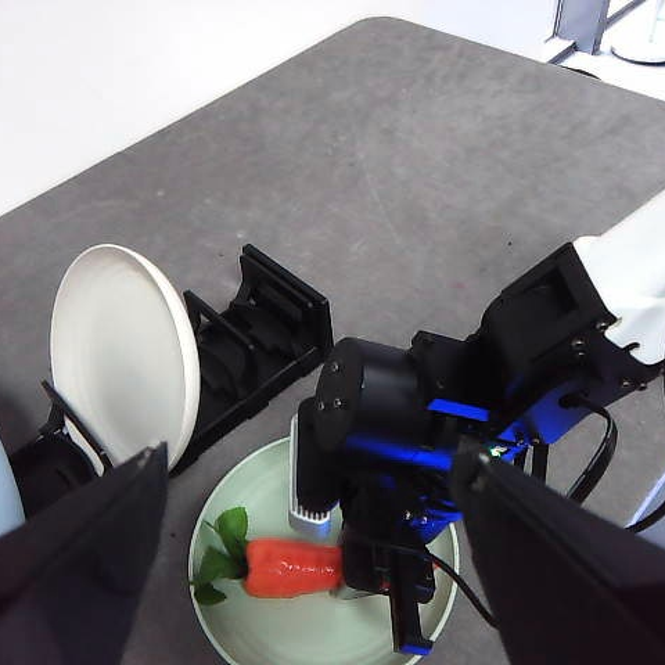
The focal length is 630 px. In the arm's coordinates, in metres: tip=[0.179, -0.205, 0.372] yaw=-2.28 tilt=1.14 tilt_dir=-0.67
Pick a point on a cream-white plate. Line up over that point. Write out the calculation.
Cream-white plate: pixel (125, 347)
Where the gripper would land: below the picture
Error right in the picture ≈ -0.184 m
Error up in the picture ≈ 0.297 m
Picture right, in the arm's axes = (cos(yaw), sin(yaw)) = (cos(-2.28), sin(-2.28)) = (-0.651, -0.759)
Picture up, in the arm's axes = (-sin(yaw), cos(yaw)) = (0.759, -0.651)
Move = error right × picture right + error up × picture up = -0.184 × (-0.651, -0.759) + 0.297 × (0.759, -0.651) = (0.345, -0.054) m
Target = tip + move = (0.179, -0.205) + (0.345, -0.054) = (0.524, -0.259) m
Length of the move = √(0.345² + (-0.054)²) = 0.349 m
Lined up to begin with (within 0.02 m)? 0.349 ≥ 0.02, so no
